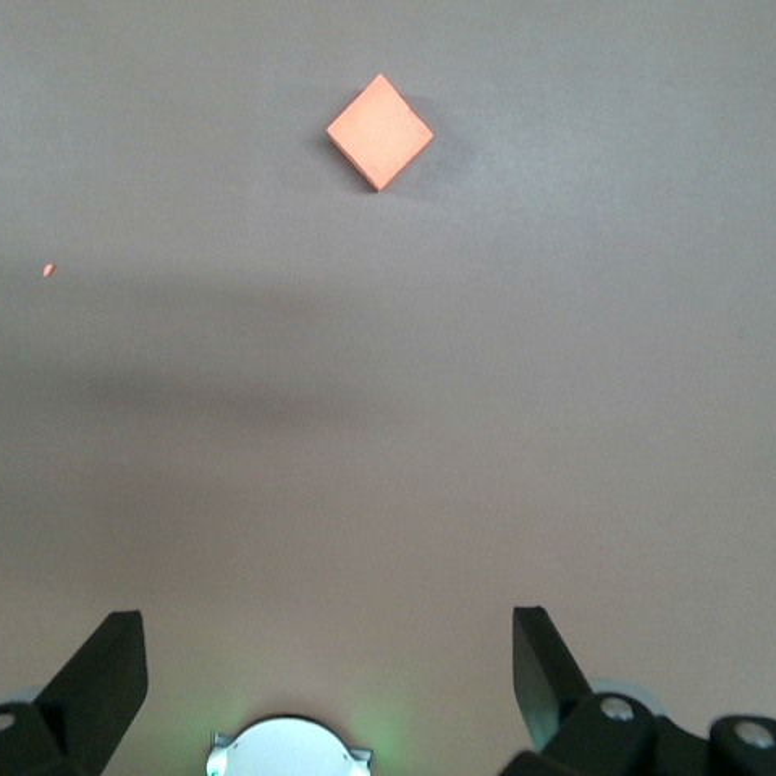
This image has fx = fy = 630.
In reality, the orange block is 65 mm wide.
